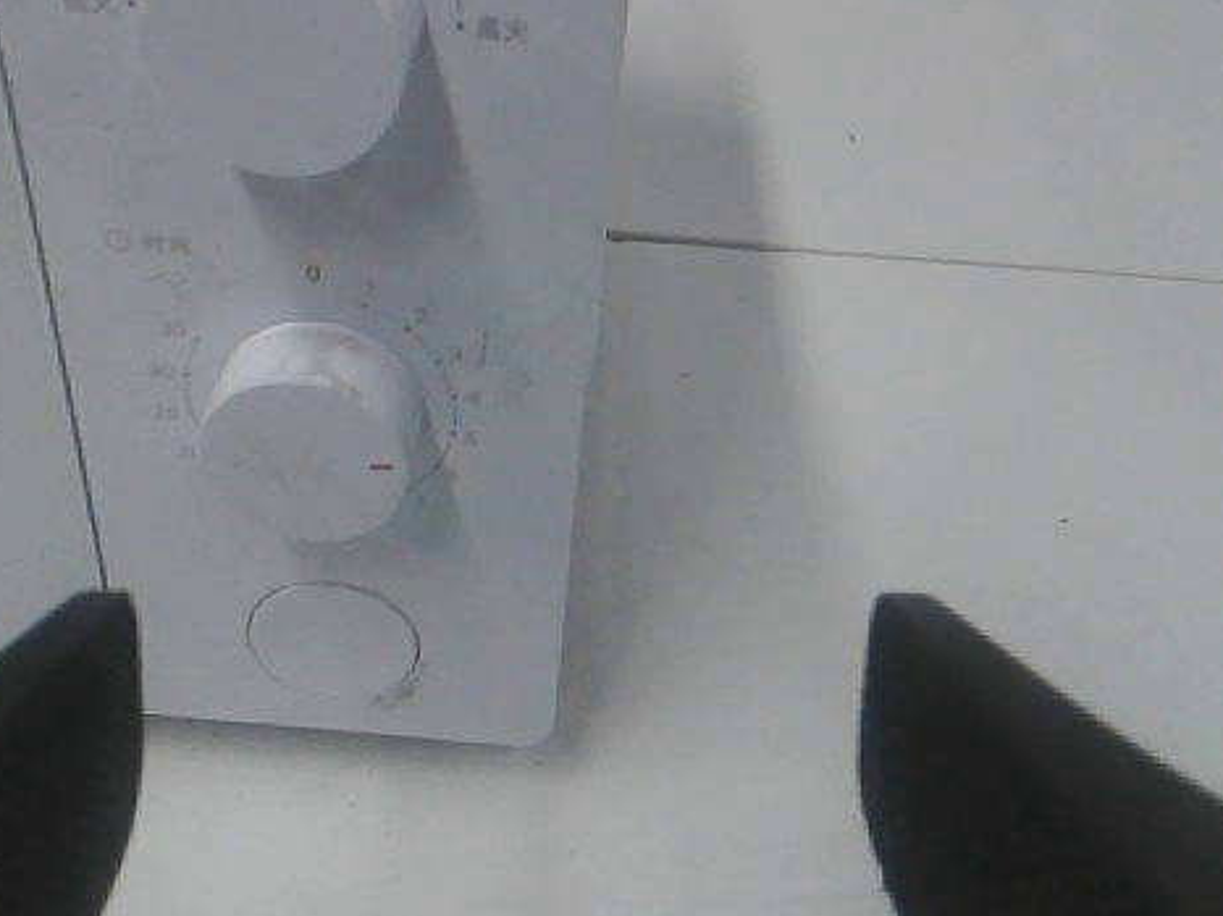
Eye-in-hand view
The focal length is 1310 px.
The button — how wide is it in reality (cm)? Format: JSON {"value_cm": 3.5}
